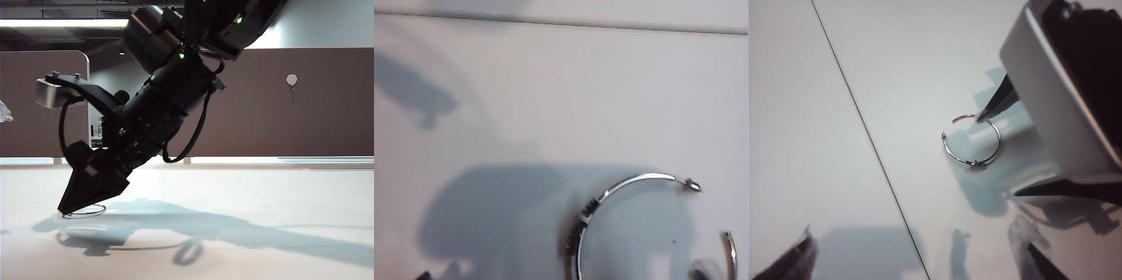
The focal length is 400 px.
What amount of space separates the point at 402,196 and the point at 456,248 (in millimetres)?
23

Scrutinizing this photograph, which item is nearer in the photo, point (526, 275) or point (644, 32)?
point (526, 275)

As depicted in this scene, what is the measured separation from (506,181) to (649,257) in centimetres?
5.2

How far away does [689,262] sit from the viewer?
0.13 metres

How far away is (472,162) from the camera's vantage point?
135 mm

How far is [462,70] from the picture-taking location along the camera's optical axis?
0.473ft

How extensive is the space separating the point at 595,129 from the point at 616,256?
0.04 meters

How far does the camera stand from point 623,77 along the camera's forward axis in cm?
14.8

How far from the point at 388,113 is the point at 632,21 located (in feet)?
0.31

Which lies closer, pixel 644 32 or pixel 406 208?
pixel 406 208

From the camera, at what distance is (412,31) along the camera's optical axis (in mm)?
147

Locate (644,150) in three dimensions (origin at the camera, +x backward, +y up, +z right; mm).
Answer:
(-140, -4, 29)

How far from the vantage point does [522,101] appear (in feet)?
0.47

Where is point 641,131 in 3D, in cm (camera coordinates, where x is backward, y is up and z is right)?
(-14.2, 0.3, 2.8)

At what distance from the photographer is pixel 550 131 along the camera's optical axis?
140mm

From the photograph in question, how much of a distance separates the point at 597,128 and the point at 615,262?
4.4cm

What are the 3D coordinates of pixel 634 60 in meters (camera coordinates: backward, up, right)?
(-0.150, 0.030, 0.027)

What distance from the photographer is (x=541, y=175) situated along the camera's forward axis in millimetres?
135

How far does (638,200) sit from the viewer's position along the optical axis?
135mm
